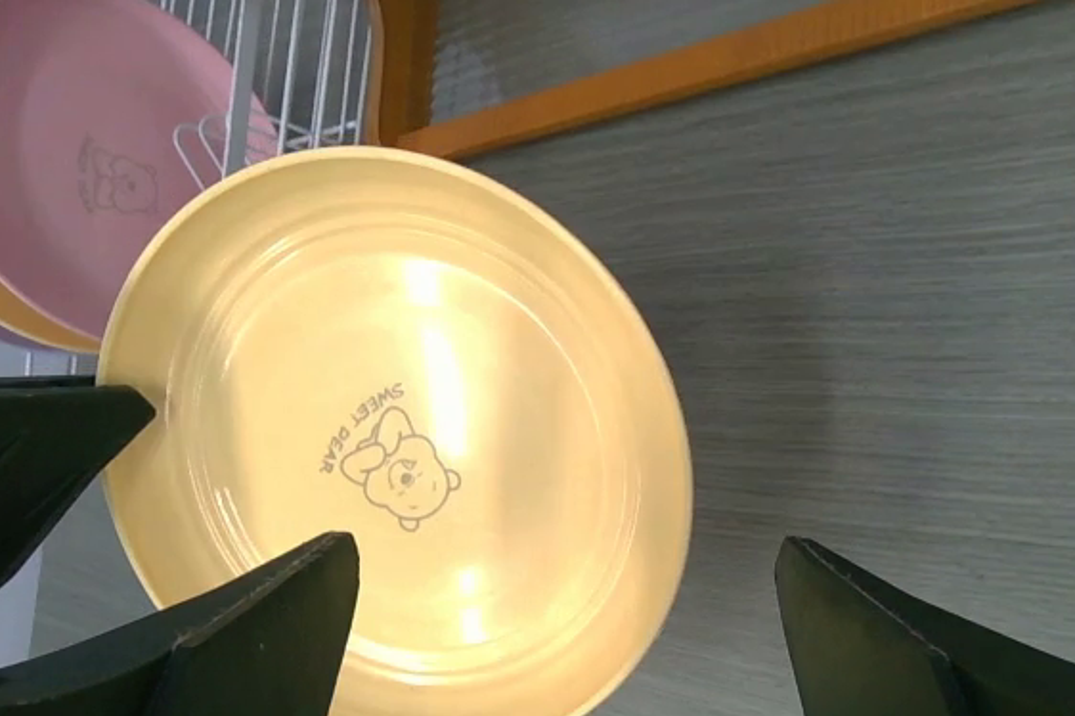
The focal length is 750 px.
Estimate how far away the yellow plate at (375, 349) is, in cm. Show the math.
Actual size ≈ 19.1 cm
Edges: (150, 245), (647, 647)
Apparent size = √((647 - 150)² + (647 - 245)²) = 639 px
Distance = focal length × actual size / apparent size = 750 × 19.1 / 639 = 22.4 cm
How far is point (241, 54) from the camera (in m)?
0.394
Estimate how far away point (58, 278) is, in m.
0.387
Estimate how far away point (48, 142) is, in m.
0.390
